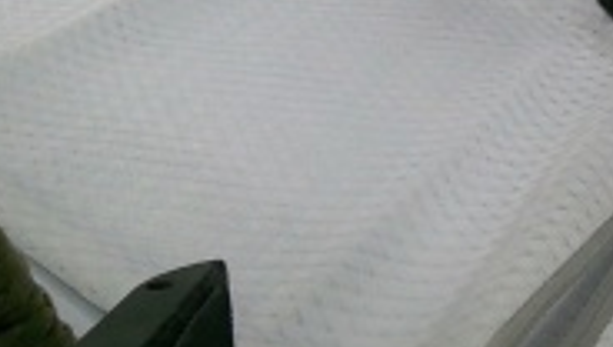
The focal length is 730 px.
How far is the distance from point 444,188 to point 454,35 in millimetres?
87

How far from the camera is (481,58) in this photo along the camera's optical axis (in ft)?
0.863

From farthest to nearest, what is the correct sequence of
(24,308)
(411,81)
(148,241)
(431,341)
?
(411,81) > (148,241) > (431,341) > (24,308)

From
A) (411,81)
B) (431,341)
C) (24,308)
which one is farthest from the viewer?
(411,81)

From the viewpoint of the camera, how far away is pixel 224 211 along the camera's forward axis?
22.0 cm

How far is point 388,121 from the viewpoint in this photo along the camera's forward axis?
0.790 feet

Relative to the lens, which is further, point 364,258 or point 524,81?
point 524,81

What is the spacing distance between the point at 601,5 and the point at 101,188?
0.185 meters

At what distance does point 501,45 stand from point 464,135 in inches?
2.20

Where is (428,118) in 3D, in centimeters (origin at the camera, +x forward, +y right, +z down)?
(24.0, 4.1, -1.8)

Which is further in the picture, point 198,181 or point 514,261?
point 198,181

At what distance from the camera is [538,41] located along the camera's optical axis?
0.866ft

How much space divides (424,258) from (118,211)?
0.093m

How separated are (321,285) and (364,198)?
34 mm

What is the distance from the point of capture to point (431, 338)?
177mm

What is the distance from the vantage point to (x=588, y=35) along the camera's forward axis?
0.262 m

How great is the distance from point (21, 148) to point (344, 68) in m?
0.111

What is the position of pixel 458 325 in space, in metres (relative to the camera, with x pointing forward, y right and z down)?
(0.179, 0.039, 0.039)

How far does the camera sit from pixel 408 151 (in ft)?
0.745

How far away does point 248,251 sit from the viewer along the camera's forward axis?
207 mm

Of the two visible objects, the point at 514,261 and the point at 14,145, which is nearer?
the point at 514,261

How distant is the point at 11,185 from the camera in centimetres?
24.0

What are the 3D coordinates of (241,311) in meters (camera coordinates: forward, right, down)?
(0.191, -0.017, 0.036)
